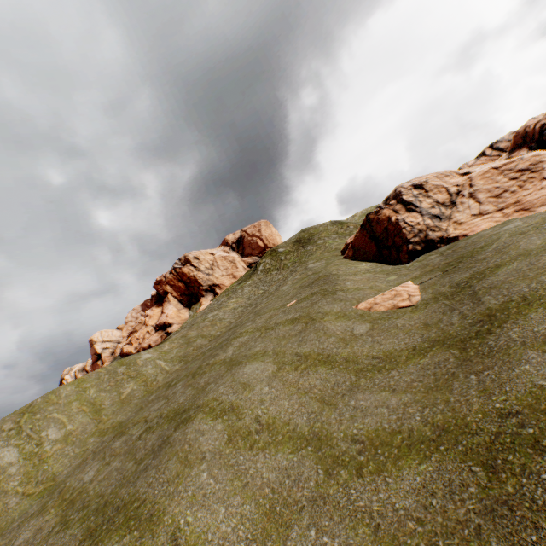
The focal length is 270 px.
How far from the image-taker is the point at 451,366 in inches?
260

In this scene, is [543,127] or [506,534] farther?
[543,127]

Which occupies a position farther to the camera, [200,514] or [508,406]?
[200,514]

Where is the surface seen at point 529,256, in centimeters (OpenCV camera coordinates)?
(811, -53, 864)

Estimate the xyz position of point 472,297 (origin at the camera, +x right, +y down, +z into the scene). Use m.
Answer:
(6.32, 0.77, 8.66)

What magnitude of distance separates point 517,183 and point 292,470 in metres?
18.8

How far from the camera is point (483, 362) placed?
6008mm

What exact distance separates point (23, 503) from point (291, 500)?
13379 mm

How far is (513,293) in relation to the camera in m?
7.28

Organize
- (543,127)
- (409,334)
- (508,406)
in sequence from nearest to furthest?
(508,406) < (409,334) < (543,127)

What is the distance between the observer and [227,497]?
6.14m

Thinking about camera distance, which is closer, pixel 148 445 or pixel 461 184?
pixel 148 445

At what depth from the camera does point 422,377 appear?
6969 mm

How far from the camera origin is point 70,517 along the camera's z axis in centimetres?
868

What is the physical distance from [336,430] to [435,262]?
11.1 metres

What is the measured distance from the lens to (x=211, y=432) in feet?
27.5

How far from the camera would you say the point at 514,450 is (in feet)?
13.3

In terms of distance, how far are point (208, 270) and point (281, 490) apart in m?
46.9

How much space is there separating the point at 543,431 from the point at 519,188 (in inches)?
636

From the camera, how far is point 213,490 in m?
6.42

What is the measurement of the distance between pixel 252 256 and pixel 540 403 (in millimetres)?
49585

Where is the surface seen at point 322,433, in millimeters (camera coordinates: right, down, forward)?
(1280, 4126, 7004)

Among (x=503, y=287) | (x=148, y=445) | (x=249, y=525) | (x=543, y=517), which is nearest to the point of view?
(x=543, y=517)
